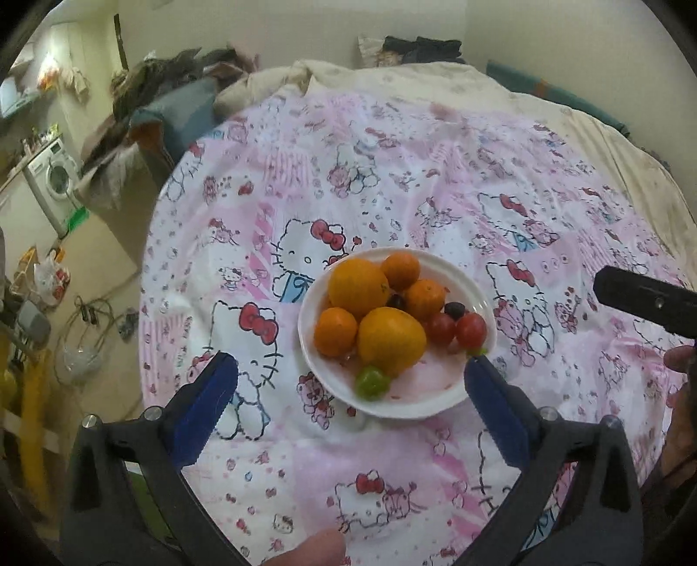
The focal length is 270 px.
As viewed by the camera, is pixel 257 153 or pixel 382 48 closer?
pixel 257 153

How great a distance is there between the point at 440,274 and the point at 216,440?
11.36 inches

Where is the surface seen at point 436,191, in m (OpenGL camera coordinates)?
(0.138, 0.141, -0.399)

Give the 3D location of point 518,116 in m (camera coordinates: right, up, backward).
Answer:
(0.609, 0.592, -0.697)

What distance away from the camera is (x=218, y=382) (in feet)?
0.290

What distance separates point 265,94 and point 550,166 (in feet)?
2.738

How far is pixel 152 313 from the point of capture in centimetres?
27.5

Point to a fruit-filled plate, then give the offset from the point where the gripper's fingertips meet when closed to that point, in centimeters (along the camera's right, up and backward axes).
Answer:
(435, 403), offset (7.1, -6.8, -6.7)

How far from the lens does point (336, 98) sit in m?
0.603

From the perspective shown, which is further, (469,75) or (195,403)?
(469,75)

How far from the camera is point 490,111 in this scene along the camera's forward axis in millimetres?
735

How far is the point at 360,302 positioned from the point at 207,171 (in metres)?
0.332

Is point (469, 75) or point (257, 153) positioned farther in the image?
point (469, 75)

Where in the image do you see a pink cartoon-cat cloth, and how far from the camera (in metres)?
[435, 173], 0.424 metres

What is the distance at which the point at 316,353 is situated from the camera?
0.235 meters

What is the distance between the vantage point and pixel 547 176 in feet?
1.484

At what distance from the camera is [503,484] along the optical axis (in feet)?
0.500

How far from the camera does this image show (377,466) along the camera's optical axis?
18.3 cm

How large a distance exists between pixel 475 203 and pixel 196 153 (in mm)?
468
